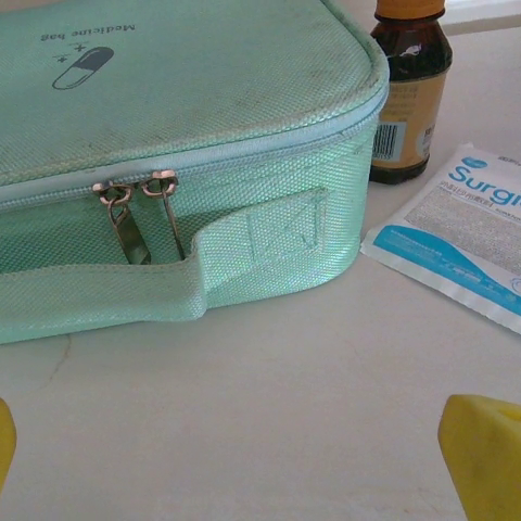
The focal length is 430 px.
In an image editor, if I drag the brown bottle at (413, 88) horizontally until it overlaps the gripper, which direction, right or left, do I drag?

left

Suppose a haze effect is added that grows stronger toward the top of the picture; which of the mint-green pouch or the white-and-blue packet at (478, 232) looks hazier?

the mint-green pouch

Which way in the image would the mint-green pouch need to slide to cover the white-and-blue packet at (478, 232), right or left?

right

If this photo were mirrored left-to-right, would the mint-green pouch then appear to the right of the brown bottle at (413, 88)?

yes

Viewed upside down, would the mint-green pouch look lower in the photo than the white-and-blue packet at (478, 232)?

yes

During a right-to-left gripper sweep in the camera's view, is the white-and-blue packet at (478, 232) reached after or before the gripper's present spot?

before

